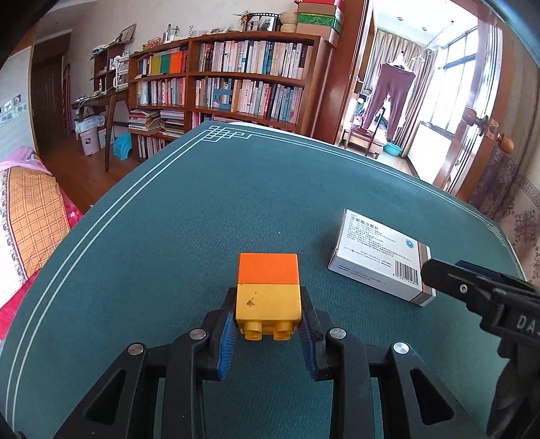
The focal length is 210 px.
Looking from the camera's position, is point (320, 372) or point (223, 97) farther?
point (223, 97)

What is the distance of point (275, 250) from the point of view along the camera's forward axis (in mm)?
173

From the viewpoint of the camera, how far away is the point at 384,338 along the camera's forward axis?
12.2 centimetres

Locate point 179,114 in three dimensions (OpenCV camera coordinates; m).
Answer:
(-0.635, -0.755, 1.286)

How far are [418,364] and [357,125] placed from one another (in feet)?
10.100

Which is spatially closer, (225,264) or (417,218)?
(225,264)

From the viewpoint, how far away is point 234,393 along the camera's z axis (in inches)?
3.48

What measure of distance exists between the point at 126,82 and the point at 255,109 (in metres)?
1.377

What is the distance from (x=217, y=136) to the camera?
33.8 centimetres

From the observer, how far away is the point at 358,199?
249 millimetres

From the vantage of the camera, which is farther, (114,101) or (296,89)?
(114,101)

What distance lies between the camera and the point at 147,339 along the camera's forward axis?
10.2cm

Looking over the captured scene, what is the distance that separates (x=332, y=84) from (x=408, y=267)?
3.889ft

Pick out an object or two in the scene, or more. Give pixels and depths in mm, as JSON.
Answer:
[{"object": "table", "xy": [206, 216], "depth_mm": 191}, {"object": "full bookshelf", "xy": [234, 74], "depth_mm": 1011}, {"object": "yellow-and-orange block", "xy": [268, 292], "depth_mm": 99}]

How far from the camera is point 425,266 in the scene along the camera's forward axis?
117mm

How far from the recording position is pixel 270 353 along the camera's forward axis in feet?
0.363

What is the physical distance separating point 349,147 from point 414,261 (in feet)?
10.278

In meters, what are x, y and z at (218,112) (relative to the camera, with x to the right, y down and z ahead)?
(-0.312, -0.670, 1.175)
